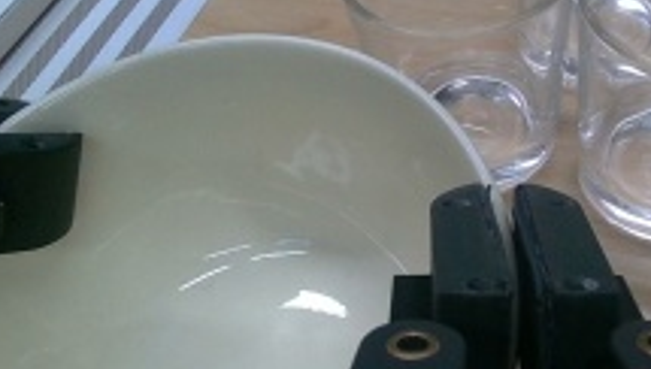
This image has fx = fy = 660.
the spot at x=104, y=186 depth from viewpoint - 15.6 cm
the spot at x=370, y=291 depth (from camera) - 16.6 cm
depth of the spot at x=219, y=352 - 17.1 cm
